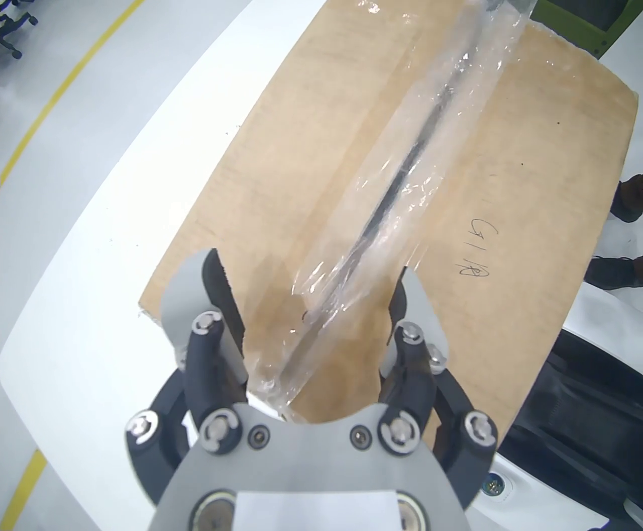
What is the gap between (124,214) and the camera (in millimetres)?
385

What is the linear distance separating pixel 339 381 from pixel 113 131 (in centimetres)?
177.3

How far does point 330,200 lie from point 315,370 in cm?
10.7

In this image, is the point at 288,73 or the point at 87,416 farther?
the point at 87,416

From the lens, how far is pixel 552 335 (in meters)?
0.125

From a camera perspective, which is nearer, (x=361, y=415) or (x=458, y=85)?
(x=361, y=415)

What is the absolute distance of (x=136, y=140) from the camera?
1.311 ft

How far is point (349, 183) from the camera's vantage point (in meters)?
0.157

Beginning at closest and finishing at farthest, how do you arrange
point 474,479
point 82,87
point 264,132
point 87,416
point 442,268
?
point 474,479 → point 442,268 → point 264,132 → point 87,416 → point 82,87

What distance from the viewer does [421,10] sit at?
0.540ft

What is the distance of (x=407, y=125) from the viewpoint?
0.155 meters

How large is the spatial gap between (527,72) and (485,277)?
0.484 ft

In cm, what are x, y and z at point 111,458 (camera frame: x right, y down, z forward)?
(-30.1, 28.5, 32.8)

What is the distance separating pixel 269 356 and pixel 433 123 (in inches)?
7.19

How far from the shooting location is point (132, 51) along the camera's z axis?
133.3 centimetres

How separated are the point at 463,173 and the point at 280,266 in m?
0.129

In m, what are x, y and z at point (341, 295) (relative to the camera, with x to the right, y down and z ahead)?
(0.018, 0.017, 0.147)

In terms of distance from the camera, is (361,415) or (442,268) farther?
(442,268)

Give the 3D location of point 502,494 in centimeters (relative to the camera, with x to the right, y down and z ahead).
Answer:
(37.9, 45.0, 42.4)

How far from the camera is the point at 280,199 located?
0.164 meters

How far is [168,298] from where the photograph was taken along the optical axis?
92 millimetres

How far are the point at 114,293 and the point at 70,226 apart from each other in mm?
1300

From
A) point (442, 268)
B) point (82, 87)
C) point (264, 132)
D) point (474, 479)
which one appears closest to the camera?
point (474, 479)
